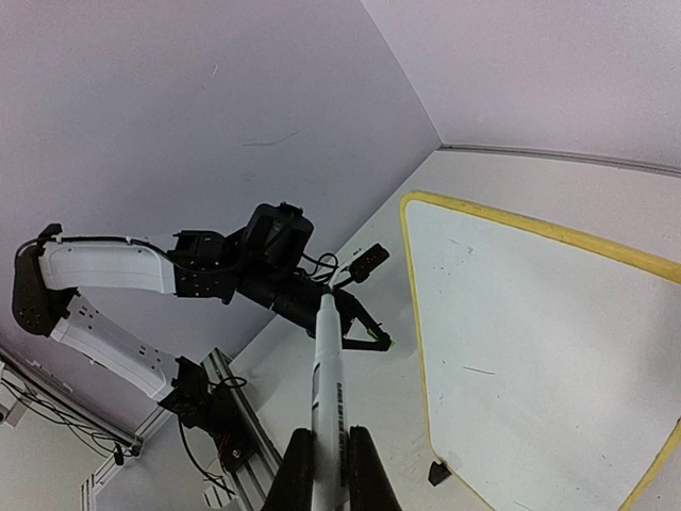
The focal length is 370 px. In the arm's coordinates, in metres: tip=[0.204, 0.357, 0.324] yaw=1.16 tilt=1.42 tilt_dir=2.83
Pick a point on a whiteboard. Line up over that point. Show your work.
Whiteboard: pixel (551, 346)
Spot straight below the gripper: (340, 440)
Offset right in the picture ≈ 0.074 m
Offset up in the picture ≈ 0.058 m
Picture right, in the arm's axes = (cos(yaw), sin(yaw)) = (cos(1.16), sin(1.16)) = (0.399, 0.917)
Picture up, in the arm's axes = (-sin(yaw), cos(yaw)) = (-0.917, 0.399)
Move = offset right × picture right + offset up × picture up = 0.074 × (0.399, 0.917) + 0.058 × (-0.917, 0.399) = (-0.024, 0.091) m
Target = tip + move = (0.204, 0.357) + (-0.024, 0.091) = (0.180, 0.448) m
Distance to move = √((-0.024)² + 0.091²) = 0.094 m
Lined up before the move (within 0.02 m)? 0.094 ≥ 0.02, so no
